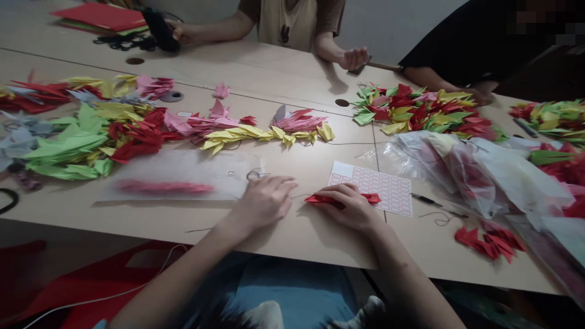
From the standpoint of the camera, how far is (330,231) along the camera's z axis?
0.279m

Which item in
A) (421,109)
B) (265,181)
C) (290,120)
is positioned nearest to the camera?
(265,181)

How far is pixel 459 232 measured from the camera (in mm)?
317

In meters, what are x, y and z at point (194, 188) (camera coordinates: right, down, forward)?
(-0.175, 0.056, 0.269)

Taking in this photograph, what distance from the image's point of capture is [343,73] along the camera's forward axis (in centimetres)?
62.3

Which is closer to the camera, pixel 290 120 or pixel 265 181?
pixel 265 181

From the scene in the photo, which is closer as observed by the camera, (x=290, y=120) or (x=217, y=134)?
(x=217, y=134)

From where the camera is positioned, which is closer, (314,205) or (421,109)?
(314,205)

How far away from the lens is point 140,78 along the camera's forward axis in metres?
0.402

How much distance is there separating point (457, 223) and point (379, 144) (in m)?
0.300

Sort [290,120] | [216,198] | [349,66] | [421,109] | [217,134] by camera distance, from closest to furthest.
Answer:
[216,198]
[217,134]
[290,120]
[421,109]
[349,66]

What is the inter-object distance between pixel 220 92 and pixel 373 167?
512 mm

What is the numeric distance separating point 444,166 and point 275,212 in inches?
19.14

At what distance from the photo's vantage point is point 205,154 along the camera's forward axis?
0.328 metres

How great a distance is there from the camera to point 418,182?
375 millimetres

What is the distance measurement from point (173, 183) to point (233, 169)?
11.2 centimetres

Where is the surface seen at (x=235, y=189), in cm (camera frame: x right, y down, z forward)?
(-10.5, 6.4, 29.0)

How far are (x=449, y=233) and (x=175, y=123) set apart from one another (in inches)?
27.53

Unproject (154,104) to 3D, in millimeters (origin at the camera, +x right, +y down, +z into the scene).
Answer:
(-323, -196, 347)

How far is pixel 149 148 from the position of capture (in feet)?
0.997

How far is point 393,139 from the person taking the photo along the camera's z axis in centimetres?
44.3

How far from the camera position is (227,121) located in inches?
14.37

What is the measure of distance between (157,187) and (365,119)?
0.575 m
